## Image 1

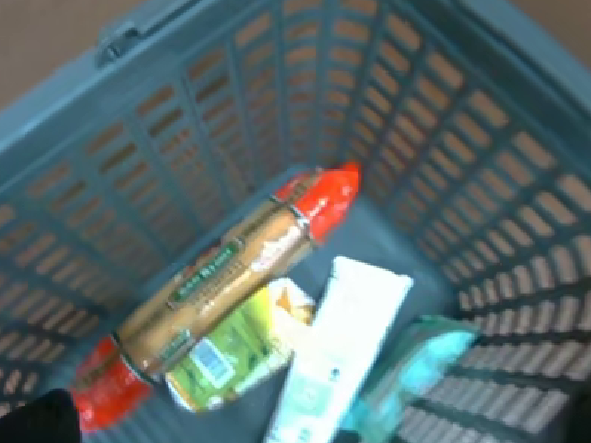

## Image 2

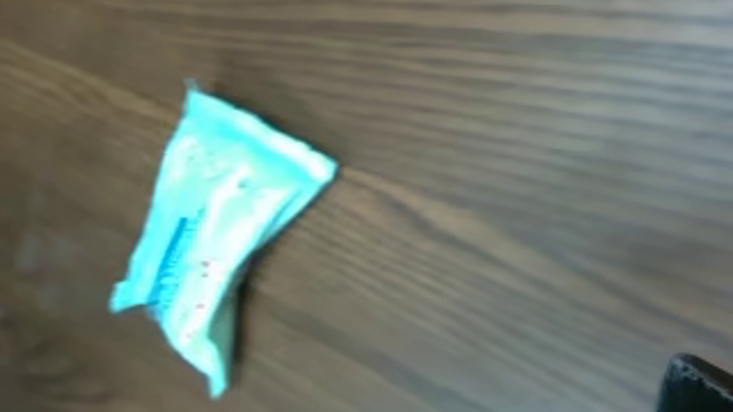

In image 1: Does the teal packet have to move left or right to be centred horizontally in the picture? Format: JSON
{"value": "left"}
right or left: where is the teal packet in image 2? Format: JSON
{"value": "left"}
